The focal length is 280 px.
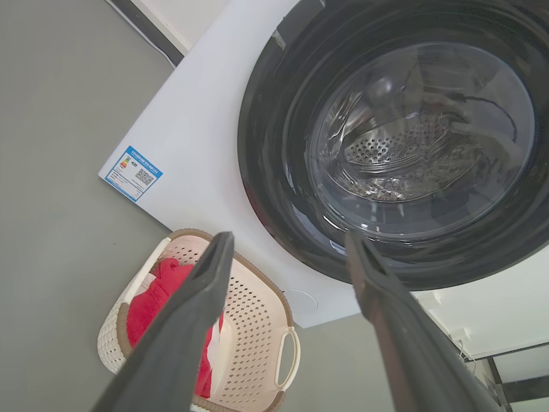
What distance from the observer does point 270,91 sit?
1.096 ft

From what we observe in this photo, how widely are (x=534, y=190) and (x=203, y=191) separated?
19.38 inches

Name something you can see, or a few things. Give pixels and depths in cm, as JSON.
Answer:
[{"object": "basket", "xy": [260, 309], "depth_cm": 55.0}]

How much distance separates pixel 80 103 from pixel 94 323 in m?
0.43

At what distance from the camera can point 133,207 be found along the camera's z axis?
54.9cm

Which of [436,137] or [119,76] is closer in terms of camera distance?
[436,137]

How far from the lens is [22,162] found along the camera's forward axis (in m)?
0.45

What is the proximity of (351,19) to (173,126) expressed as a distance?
0.28 metres

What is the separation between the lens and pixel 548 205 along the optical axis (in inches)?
13.52

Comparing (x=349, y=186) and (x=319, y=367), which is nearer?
(x=349, y=186)

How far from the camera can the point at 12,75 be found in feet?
1.62

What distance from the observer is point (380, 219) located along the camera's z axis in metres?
0.46

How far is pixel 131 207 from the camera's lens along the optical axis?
21.50 inches

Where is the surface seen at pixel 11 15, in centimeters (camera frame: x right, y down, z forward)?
(-53.3, -38.5, 54.2)

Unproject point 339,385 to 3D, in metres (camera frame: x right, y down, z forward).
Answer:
(0.170, 0.469, 0.718)

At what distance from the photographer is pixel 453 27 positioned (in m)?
0.28

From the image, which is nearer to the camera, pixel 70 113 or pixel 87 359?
pixel 87 359

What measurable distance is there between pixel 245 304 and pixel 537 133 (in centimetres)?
53.2
